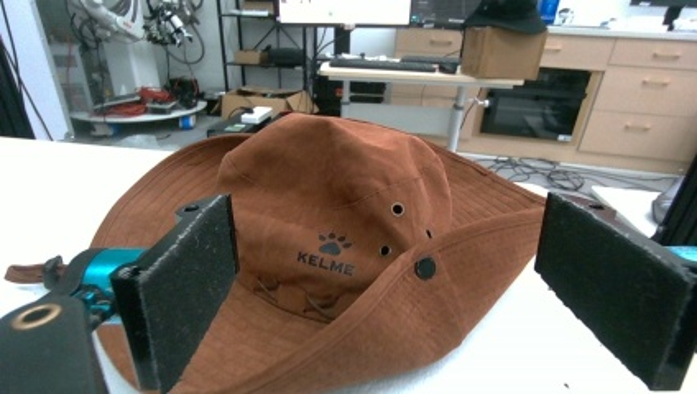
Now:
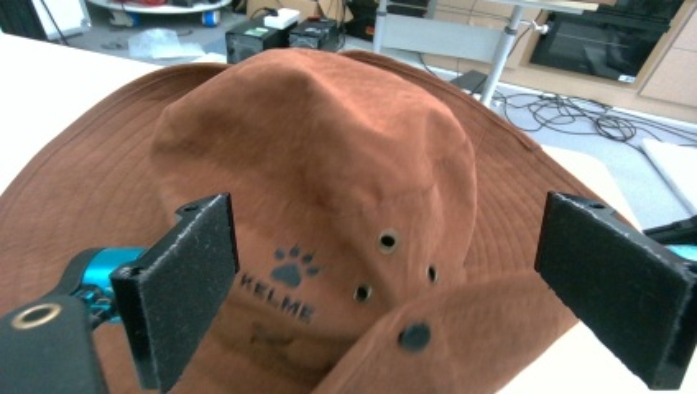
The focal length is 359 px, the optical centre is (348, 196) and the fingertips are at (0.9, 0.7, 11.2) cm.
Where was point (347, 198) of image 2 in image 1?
[366, 186]
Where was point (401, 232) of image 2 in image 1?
[405, 203]
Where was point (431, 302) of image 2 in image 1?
[432, 242]
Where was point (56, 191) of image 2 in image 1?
[133, 229]
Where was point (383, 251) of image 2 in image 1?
[396, 215]
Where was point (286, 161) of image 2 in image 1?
[316, 181]
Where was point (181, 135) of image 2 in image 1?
[240, 169]
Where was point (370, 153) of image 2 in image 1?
[377, 158]
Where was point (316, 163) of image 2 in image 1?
[340, 173]
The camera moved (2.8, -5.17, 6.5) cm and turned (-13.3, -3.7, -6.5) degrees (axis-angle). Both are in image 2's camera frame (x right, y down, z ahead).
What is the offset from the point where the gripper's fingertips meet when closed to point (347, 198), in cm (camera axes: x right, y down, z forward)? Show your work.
Match in image 1: (366, 186)
Lens distortion: small
With the camera's turn undone = (366, 186) rotated by (13.3, 3.7, 6.5) degrees = (396, 104)
Parallax in y = 104 - 198 = -94 px
Pixels from centre = 104 - 196 = -92 px
Depth = (focal length * move down - pixels from centre * move ahead) / parallax = (359 * (-5.17) - (-92) * 6.5) / (-94) = (-1856.03 - (-598)) / (-94) = -1258.03 / (-94) = 13.4 cm
Right of the camera = (x - centre x) * depth / focal length = (347 - 348) * 13.4 / 359 = 0.0 cm
Down from the camera = (y - centre y) * depth / focal length = (198 - 196) * 13.4 / 359 = 0.1 cm
From the fingertips = (right, down, depth) - fingertips = (0.0, 0.1, 13.4) - (0.9, 0.7, 11.2) = (-0.9, -0.6, 2.2) cm
Between the fingers? no
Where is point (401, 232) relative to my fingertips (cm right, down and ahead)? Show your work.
Match in image 1: (405, 203)
Lens distortion: small
With the camera's turn undone = (405, 203) rotated by (13.3, 3.7, 6.5) degrees = (434, 126)
Parallax in y = 126 - 232 = -106 px
Pixels from centre = 126 - 196 = -70 px
Depth = (focal length * move down - pixels from centre * move ahead) / parallax = (359 * (-5.17) - (-70) * 6.5) / (-106) = (-1856.03 - (-455)) / (-106) = -1401.03 / (-106) = 13.2 cm
Right of the camera = (x - centre x) * depth / focal length = (401 - 348) * 13.2 / 359 = 1.9 cm
Down from the camera = (y - centre y) * depth / focal length = (232 - 196) * 13.2 / 359 = 1.3 cm
From the fingertips = (right, down, depth) - fingertips = (1.9, 1.3, 13.2) - (0.9, 0.7, 11.2) = (1.0, 0.6, 2.0) cm
Between the fingers? no
